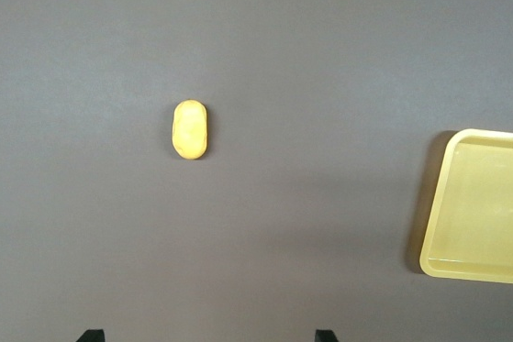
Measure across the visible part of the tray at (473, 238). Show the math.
Actual span ~ 26.2 cm
Edges: (471, 278), (483, 130)
Apparent span = sqrt((483 - 471)**2 + (278 - 130)**2) = 148 px
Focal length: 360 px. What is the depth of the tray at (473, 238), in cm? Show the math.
Depth = focal length * actual span / apparent span = 360 * 26.2 / 148 = 63.7 cm
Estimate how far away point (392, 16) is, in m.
0.56
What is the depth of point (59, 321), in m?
0.68
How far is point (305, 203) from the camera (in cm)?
62.5
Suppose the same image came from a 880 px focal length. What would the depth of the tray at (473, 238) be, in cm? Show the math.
Depth = focal length * actual span / apparent span = 880 * 26.2 / 148 = 155.8 cm
